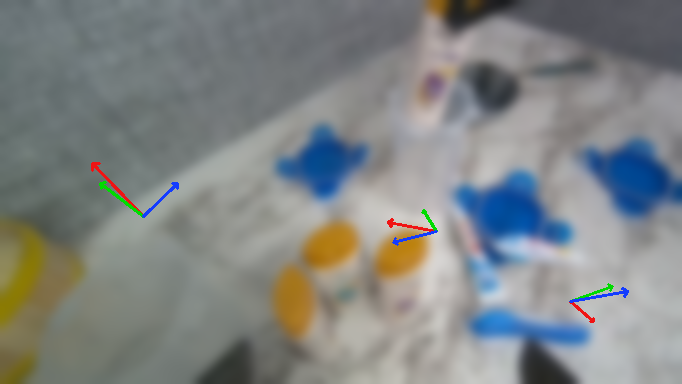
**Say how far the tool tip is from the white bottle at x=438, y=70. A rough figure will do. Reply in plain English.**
Looks like 0.20 m.

